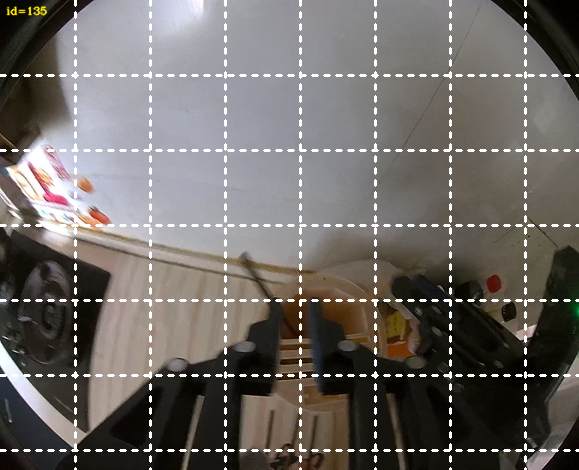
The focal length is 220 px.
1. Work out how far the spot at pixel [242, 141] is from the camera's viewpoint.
18.8 cm
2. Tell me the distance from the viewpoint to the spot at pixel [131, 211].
29.5 cm
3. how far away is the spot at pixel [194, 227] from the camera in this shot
32.3 cm
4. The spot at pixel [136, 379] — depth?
28.7 cm
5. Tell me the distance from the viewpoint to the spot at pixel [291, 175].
22.4 cm
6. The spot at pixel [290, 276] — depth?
40.8 cm
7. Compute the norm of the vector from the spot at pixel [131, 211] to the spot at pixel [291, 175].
27.8 cm
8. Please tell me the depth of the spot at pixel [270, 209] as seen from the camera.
27.4 cm
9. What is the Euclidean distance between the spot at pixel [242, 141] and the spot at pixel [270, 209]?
10.3 cm
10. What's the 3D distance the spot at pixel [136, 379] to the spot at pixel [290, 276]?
37.3 cm
